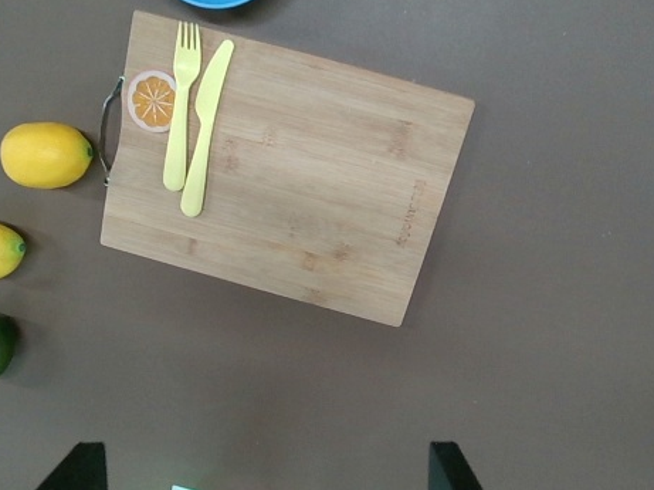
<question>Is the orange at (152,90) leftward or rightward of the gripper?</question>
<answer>left</answer>
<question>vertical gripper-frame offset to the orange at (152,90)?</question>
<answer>18 cm up</answer>
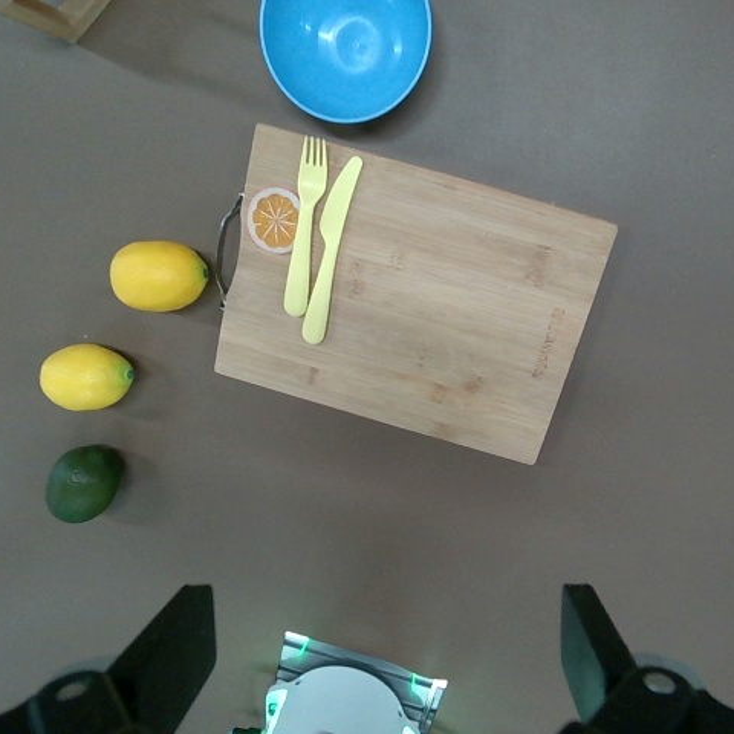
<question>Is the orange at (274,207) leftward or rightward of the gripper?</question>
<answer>left</answer>
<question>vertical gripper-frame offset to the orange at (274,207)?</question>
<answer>18 cm up</answer>
